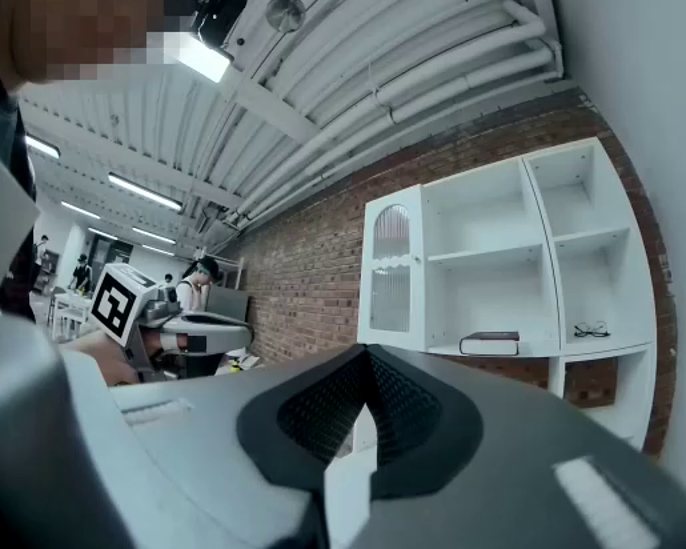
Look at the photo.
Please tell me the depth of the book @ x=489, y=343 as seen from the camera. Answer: 17.3 in.
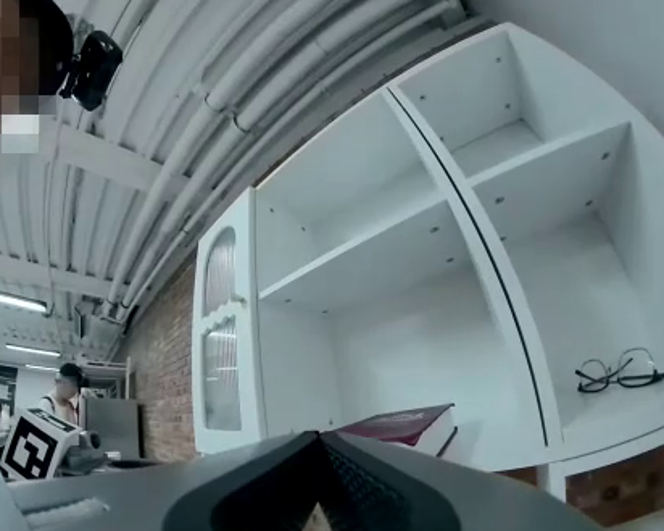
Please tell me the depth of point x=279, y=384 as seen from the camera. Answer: 16.7 in.
